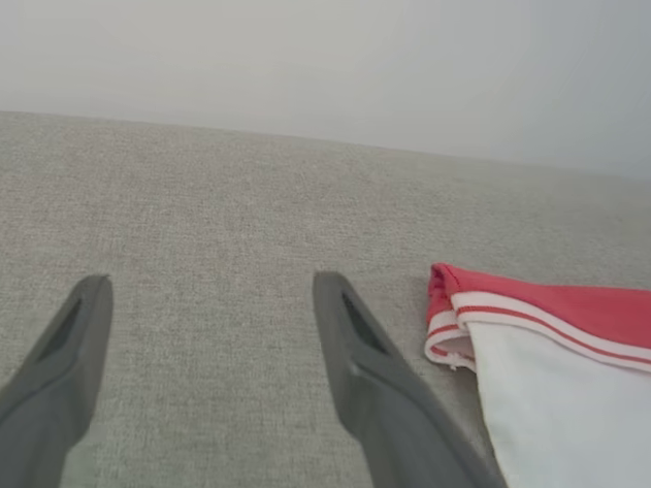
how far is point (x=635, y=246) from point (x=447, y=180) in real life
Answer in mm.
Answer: About 114 mm.
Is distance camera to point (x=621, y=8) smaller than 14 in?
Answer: no
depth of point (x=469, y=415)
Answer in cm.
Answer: Point (x=469, y=415) sits about 20.3 cm away.
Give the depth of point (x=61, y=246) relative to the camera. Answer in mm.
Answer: Point (x=61, y=246) sits about 225 mm away.
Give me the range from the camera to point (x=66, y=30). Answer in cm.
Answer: That's 47.1 cm.
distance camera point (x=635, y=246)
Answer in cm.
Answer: Depth: 33.7 cm.
